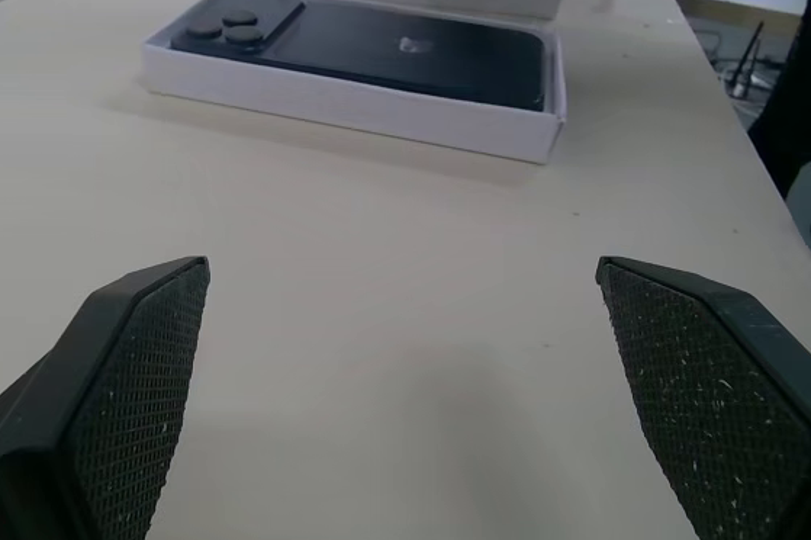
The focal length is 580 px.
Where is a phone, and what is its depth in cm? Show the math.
Pixel: (269, 39)
Edge pixels: (189, 15), (544, 74)
Span in the image = sqrt((544 - 189)^2 + (74 - 15)^2) = 360 px
Physical span: about 15.7 cm
Distance = focal length * physical span / span in the image = 580 * 15.7 / 360 = 25.3 cm
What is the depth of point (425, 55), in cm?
23.9
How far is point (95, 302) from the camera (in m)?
0.074
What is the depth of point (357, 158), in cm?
21.9
